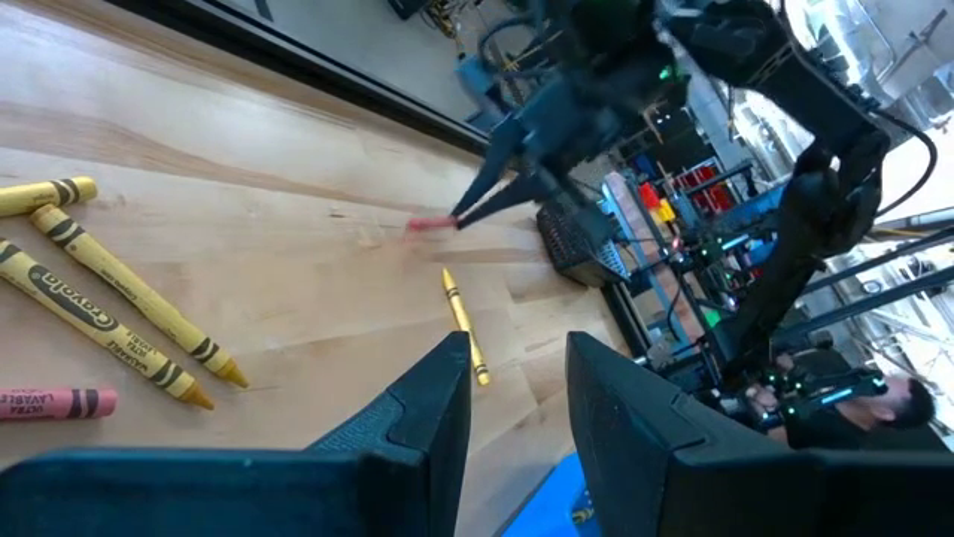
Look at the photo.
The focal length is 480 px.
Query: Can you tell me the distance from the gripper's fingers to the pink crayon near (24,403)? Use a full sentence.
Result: From the fingertips, the distance to the pink crayon near (24,403) comes to 0.144 meters.
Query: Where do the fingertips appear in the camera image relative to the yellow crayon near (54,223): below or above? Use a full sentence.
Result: In the camera image, the fingertips are below the yellow crayon near (54,223).
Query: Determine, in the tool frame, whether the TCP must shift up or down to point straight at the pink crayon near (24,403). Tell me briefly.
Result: The gripper should go down.
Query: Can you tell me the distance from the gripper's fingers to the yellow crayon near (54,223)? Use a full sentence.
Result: From the fingertips, the distance to the yellow crayon near (54,223) comes to 0.170 meters.
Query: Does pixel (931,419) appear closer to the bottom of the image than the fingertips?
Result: Yes.
